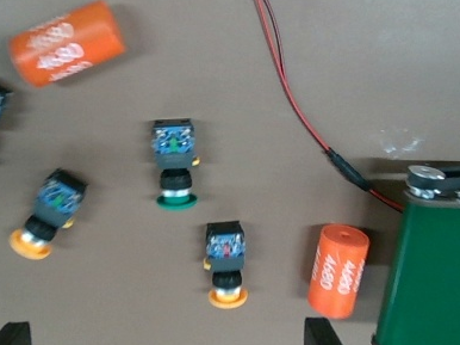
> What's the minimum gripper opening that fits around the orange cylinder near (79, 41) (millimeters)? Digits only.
43
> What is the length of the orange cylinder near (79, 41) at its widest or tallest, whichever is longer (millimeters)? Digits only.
85
